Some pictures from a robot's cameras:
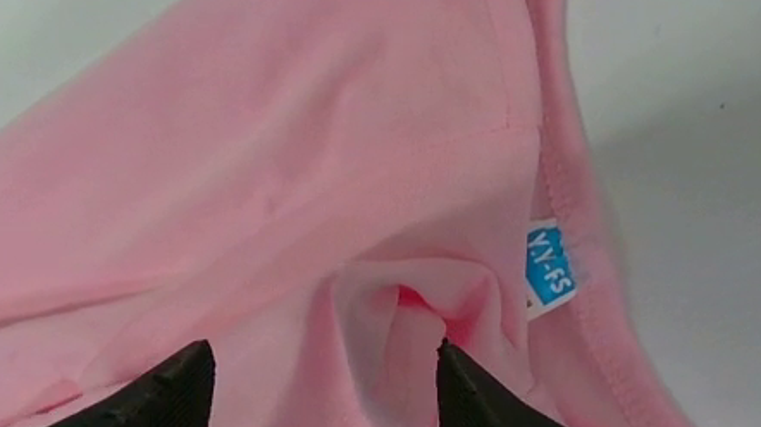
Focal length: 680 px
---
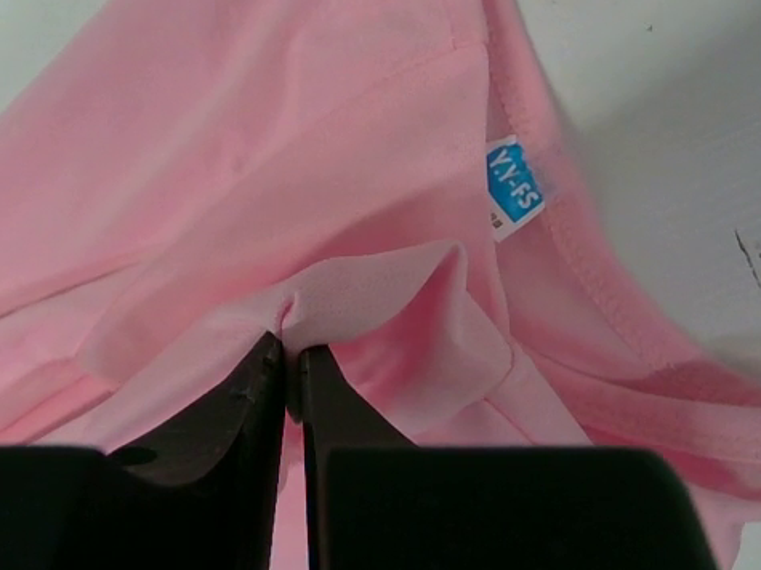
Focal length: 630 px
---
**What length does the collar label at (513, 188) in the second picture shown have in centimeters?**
2.5 centimeters

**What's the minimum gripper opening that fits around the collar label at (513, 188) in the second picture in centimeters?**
1.4 centimeters

